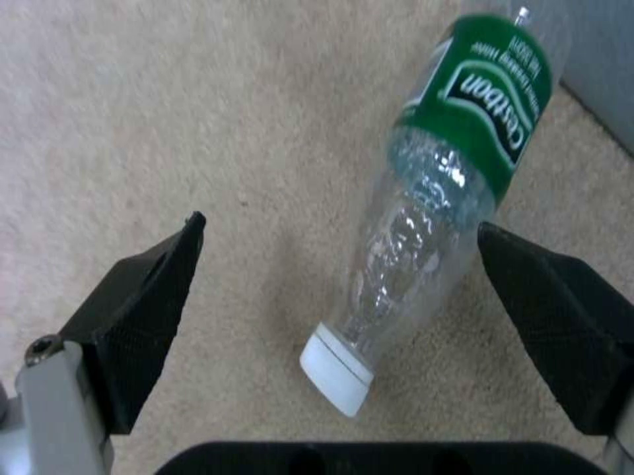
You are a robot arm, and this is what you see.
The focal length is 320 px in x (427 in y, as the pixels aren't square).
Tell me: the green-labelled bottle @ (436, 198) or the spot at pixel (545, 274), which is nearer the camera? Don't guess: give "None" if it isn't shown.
the spot at pixel (545, 274)
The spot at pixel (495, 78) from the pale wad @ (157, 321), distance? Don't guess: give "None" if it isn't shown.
None
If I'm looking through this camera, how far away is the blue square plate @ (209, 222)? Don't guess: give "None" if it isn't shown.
None
